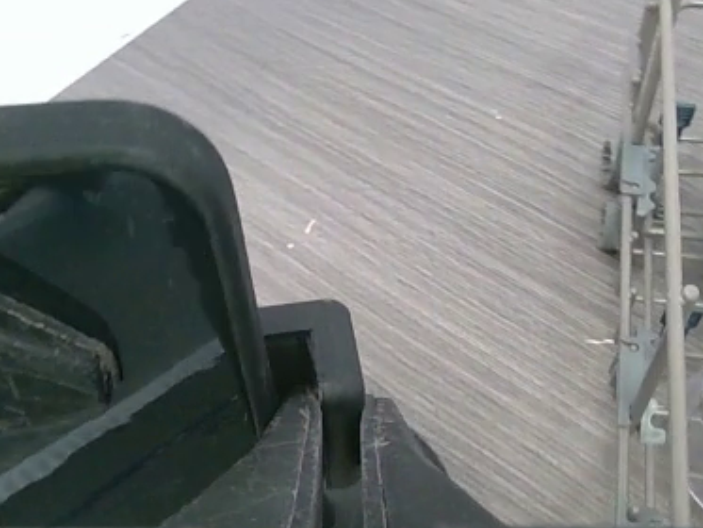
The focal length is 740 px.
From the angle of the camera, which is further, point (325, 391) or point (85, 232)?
point (325, 391)

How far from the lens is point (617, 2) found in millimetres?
540

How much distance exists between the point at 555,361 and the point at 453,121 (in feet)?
0.606

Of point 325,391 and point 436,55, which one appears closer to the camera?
point 325,391

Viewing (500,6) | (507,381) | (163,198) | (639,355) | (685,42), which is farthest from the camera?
(500,6)

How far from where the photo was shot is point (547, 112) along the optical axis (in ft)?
1.588

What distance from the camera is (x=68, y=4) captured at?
0.617m

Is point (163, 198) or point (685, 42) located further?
point (685, 42)

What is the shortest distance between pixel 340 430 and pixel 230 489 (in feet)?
0.127

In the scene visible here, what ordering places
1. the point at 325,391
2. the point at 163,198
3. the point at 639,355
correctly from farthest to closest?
the point at 639,355 > the point at 325,391 > the point at 163,198

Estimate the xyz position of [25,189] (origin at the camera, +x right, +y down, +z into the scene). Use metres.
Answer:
(-0.042, -0.009, 0.095)

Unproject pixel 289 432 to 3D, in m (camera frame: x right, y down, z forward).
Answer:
(-0.010, 0.027, 0.117)

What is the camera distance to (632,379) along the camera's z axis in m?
0.279

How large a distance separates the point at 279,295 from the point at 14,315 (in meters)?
0.323

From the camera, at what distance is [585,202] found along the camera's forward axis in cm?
43.6

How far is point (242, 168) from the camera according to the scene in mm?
490

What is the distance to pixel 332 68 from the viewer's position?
53.7 centimetres

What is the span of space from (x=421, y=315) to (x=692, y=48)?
27.4 cm

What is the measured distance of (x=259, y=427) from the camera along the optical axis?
0.136 metres

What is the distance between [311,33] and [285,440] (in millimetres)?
491

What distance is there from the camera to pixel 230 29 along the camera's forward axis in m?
0.579

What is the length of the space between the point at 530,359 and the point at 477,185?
0.403ft

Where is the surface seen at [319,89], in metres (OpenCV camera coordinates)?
(-0.022, -0.120, 0.525)
